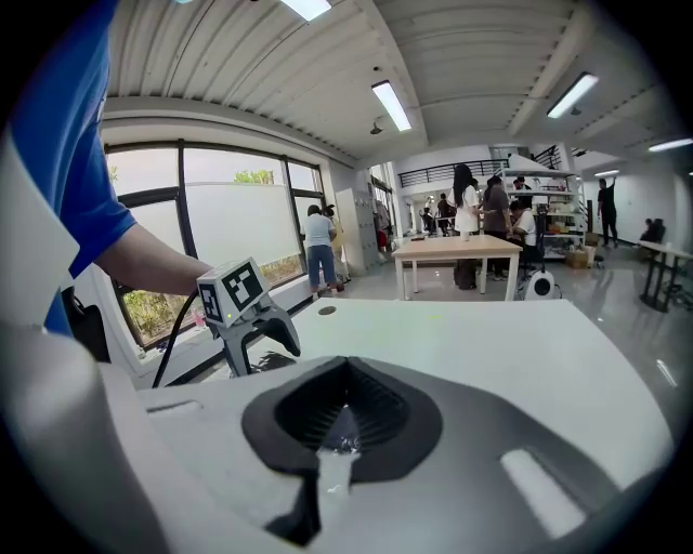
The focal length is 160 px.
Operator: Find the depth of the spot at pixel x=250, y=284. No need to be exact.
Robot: Its depth is about 21 cm.
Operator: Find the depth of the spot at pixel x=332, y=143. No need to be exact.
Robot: Its depth is about 287 cm.
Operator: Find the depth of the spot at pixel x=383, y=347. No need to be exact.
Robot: Its depth is about 31 cm.
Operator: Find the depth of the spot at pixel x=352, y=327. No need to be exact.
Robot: Its depth is about 40 cm.
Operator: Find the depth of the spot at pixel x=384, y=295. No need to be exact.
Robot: Its depth is about 242 cm.
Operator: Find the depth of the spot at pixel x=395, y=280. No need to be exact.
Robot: Its depth is about 295 cm.
